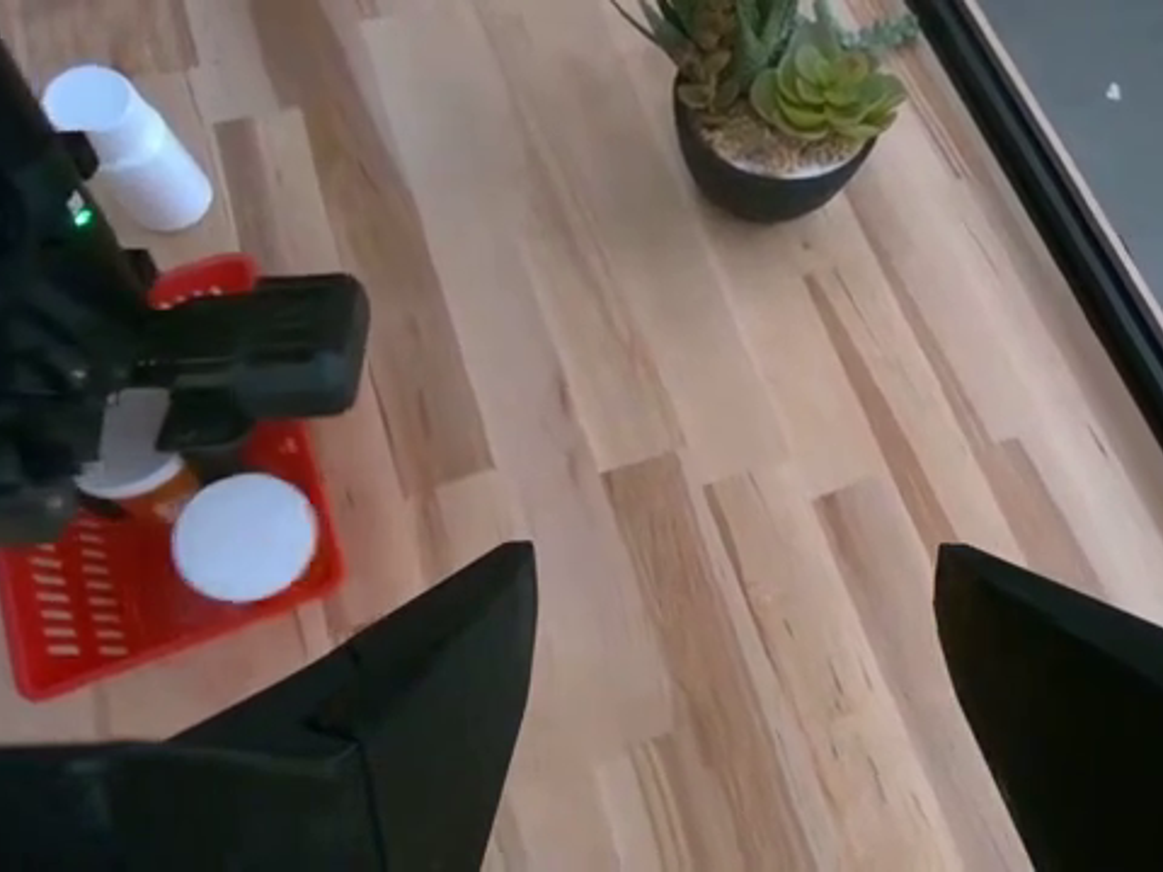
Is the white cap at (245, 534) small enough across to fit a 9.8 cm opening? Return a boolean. True
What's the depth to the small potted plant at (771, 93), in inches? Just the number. 14.2
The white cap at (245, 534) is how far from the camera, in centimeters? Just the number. 28.1
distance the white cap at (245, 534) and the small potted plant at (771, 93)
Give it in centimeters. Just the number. 28.8
